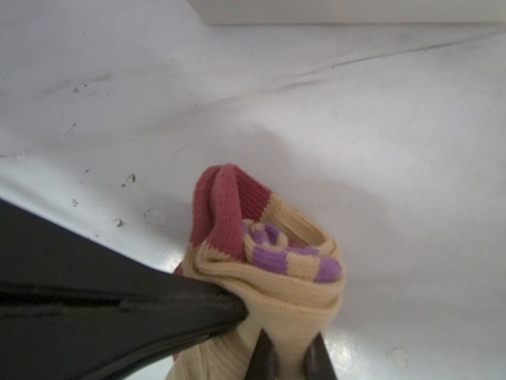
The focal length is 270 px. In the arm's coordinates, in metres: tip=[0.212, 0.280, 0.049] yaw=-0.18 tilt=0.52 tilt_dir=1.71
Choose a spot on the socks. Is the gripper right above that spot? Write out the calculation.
Socks: at (266, 279)
Spot straight below the gripper: (284, 343)
Gap right in the image ≈ -0.003 m
Gap up in the image ≈ 0.025 m
Image right, in the arm's axes = (cos(yaw), sin(yaw)) = (cos(-0.18), sin(-0.18)) = (0.984, -0.179)
Image up, in the arm's axes = (-sin(yaw), cos(yaw)) = (0.179, 0.984)
Move = gap right × image right + gap up × image up = -0.003 × (0.984, -0.179) + 0.025 × (0.179, 0.984) = (0.002, 0.025) m
Goal = tip + move = (0.212, 0.280) + (0.002, 0.025) = (0.214, 0.305) m
Length of the move = √(0.002² + 0.025²) = 0.025 m
Lined up (within 0.02 m)? 0.025 ≥ 0.02, so no
